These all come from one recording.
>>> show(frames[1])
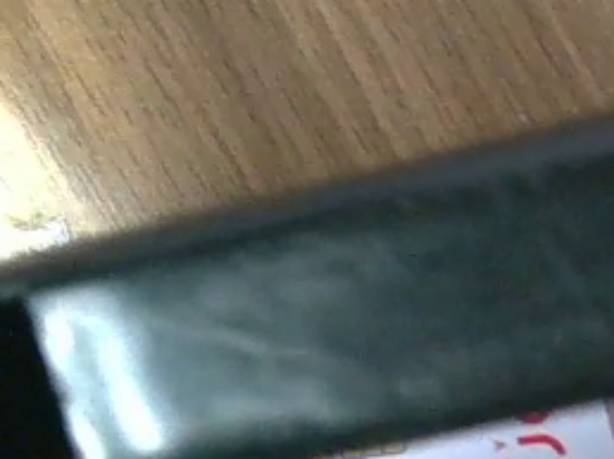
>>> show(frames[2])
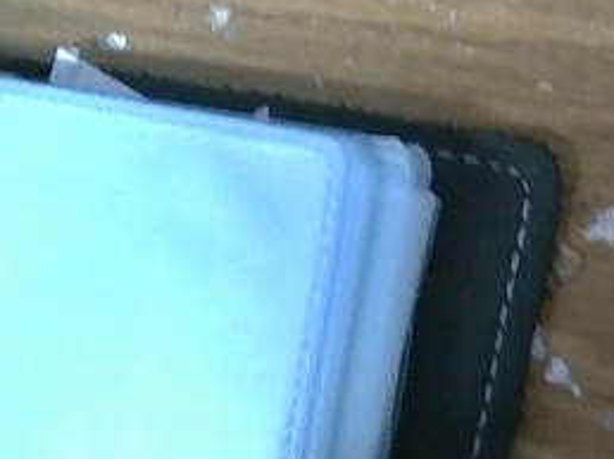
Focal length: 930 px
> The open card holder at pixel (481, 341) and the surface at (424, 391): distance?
9 mm
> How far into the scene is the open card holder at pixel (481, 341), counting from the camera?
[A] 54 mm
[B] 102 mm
B
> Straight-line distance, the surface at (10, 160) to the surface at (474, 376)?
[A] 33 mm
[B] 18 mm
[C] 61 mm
C
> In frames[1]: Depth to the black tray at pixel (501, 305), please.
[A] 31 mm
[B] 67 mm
A
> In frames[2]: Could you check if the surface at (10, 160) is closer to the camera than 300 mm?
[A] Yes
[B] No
A
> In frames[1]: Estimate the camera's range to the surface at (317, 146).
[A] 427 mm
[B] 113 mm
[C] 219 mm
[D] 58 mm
B
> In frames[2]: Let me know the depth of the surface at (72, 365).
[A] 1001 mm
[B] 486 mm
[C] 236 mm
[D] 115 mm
D
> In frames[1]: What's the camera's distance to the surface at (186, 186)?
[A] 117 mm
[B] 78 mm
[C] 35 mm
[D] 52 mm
A
